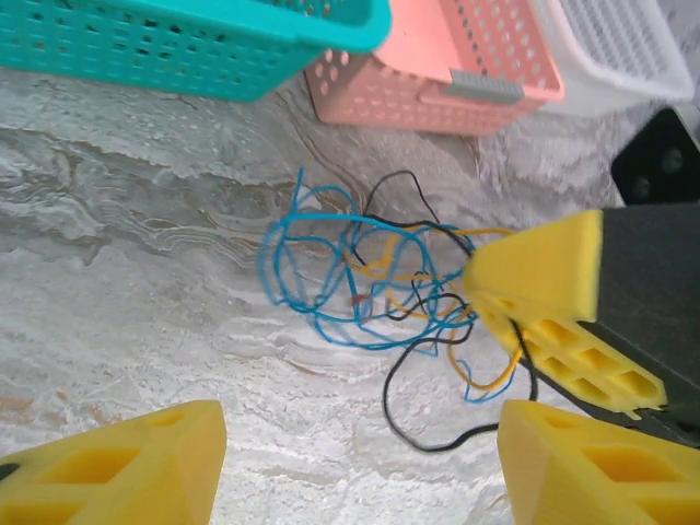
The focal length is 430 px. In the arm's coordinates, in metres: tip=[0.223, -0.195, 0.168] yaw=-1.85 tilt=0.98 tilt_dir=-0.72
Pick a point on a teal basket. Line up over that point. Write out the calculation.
Teal basket: at (232, 49)
Going straight down, the gripper lands at: (198, 435)
Gap right in the picture: about -0.025 m (as if seen from straight overhead; perspective puts the point's pixel right of the landing spot)
Gap up in the picture: about 0.179 m
Picture right, in the arm's axes = (cos(yaw), sin(yaw)) = (cos(-1.85), sin(-1.85)) = (-0.276, -0.961)
Picture up, in the arm's axes = (-sin(yaw), cos(yaw)) = (0.961, -0.276)
Move = gap right * picture right + gap up * picture up = -0.025 * (-0.276, -0.961) + 0.179 * (0.961, -0.276) = (0.179, -0.025) m
New position = tip + move = (0.223, -0.195) + (0.179, -0.025) = (0.402, -0.220) m
Distance to move = sqrt(0.179^2 + (-0.025)^2) = 0.181 m
Lined up before the move (within 0.02 m)? 0.181 >= 0.02, so no
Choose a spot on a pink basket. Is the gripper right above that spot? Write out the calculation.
Pink basket: at (435, 70)
Going straight down, the gripper lands at: (198, 435)
Gap right in the picture: about 0.096 m
Gap up in the picture: about 0.215 m
Picture right, in the arm's axes = (cos(yaw), sin(yaw)) = (cos(-1.85), sin(-1.85)) = (-0.276, -0.961)
Picture up, in the arm's axes = (-sin(yaw), cos(yaw)) = (0.961, -0.276)
Move = gap right * picture right + gap up * picture up = 0.096 * (-0.276, -0.961) + 0.215 * (0.961, -0.276) = (0.180, -0.152) m
New position = tip + move = (0.223, -0.195) + (0.180, -0.152) = (0.403, -0.347) m
Distance to move = sqrt(0.180^2 + (-0.152)^2) = 0.236 m
Lined up (within 0.02 m)? 0.236 >= 0.02, so no
